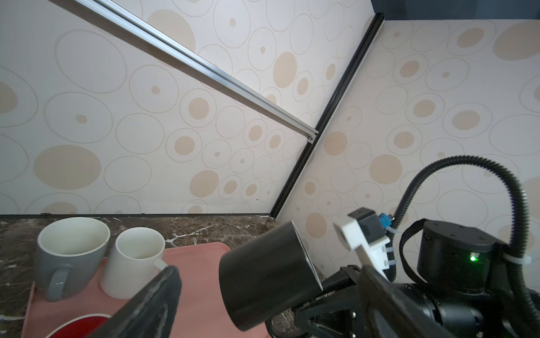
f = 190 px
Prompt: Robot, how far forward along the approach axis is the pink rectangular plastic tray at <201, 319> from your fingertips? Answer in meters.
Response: Close to 0.150 m.

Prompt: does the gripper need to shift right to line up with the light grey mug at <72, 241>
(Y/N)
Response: N

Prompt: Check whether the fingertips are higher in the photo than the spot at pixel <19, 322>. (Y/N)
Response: Y.

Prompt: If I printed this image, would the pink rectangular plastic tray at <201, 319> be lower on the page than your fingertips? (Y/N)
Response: Y.

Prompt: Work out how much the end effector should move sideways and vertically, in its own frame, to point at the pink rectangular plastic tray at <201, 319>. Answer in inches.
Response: Go 5.1 in left and 13.0 in down.

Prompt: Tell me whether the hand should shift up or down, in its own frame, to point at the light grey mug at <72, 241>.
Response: Move the gripper down.

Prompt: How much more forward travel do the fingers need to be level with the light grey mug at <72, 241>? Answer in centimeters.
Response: I'd say 17.3 cm.

